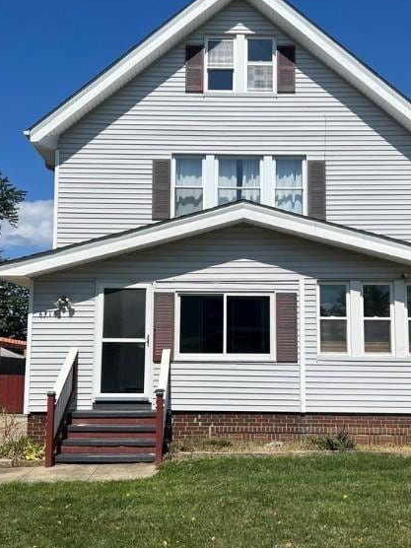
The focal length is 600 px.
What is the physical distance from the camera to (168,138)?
13.6 m

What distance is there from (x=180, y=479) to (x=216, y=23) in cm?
1053

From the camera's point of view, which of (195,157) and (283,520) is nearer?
(283,520)

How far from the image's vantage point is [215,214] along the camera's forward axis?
10.9 metres

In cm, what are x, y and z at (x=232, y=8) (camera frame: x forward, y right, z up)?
(1408, 62, 610)

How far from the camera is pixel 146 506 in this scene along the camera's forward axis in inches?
254

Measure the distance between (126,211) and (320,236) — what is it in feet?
15.0

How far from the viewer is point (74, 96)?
1317cm

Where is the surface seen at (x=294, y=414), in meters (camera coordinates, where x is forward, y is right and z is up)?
(10.95, 1.64, -2.59)

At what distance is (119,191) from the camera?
1337 cm

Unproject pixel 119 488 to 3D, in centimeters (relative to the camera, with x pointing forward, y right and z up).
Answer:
(739, -107, -268)

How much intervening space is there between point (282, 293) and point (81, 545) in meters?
6.78

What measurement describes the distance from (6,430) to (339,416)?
236 inches

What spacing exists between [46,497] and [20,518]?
886 millimetres

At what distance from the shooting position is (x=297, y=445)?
33.9ft

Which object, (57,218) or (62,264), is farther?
(57,218)

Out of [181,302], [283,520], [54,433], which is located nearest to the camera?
[283,520]

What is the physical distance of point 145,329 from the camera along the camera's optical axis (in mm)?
11279

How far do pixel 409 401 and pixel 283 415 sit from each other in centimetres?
234

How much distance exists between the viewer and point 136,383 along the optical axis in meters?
11.2

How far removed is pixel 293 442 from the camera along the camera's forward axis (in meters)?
10.7

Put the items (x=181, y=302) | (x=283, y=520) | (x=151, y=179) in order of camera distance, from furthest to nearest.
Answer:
(x=151, y=179) → (x=181, y=302) → (x=283, y=520)

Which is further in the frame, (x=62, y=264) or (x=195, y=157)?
(x=195, y=157)
